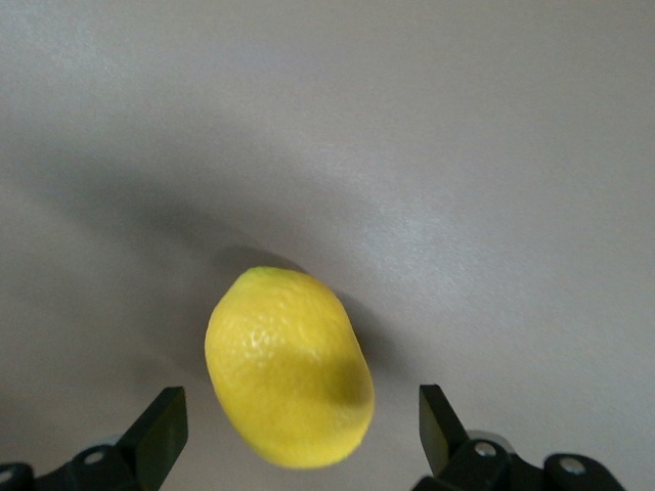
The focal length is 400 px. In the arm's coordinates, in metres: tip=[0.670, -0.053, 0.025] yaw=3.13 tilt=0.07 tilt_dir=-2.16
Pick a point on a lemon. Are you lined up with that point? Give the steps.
Lemon: at (290, 373)
Where the gripper would land: (303, 391)
Offset right in the picture: about -0.004 m
Offset up in the picture: about 0.016 m
Picture right, in the arm's axes = (cos(yaw), sin(yaw)) = (cos(3.13), sin(3.13)) = (-1.000, 0.012)
Picture up, in the arm's axes = (-sin(yaw), cos(yaw)) = (-0.012, -1.000)
Move = offset right * picture right + offset up * picture up = -0.004 * (-1.000, 0.012) + 0.016 * (-0.012, -1.000) = (0.004, -0.016) m
New position = tip + move = (0.670, -0.053) + (0.004, -0.016) = (0.674, -0.069) m
Length of the move = sqrt(0.004^2 + (-0.016)^2) = 0.016 m
Lined up (within 0.02 m)? 0.016 < 0.02, so yes
